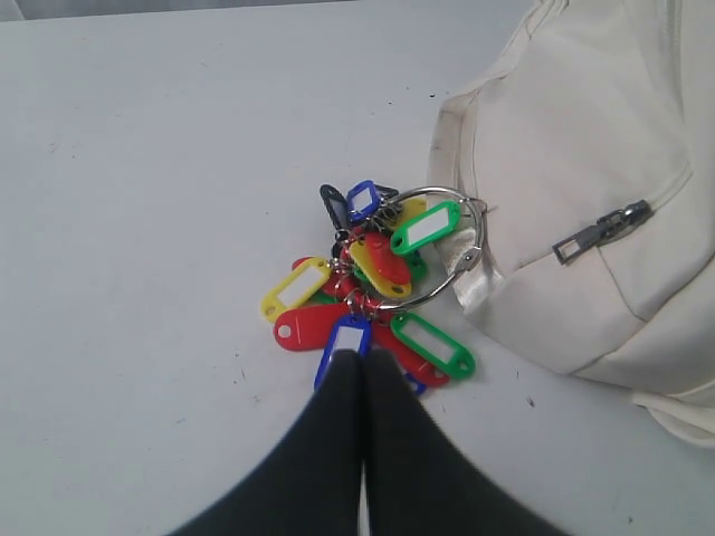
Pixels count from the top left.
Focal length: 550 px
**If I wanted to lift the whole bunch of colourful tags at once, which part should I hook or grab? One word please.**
Ring

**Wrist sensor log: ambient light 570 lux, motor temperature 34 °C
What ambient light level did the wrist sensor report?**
The wrist sensor reported an ambient light level of 570 lux.

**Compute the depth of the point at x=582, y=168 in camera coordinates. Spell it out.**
Twenty-six centimetres

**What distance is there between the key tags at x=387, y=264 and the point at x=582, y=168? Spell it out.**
Eleven centimetres

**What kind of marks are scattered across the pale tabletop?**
Small dark specks

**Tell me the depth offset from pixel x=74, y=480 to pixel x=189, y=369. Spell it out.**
Four centimetres

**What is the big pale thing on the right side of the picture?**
A cream-coloured fabric bag

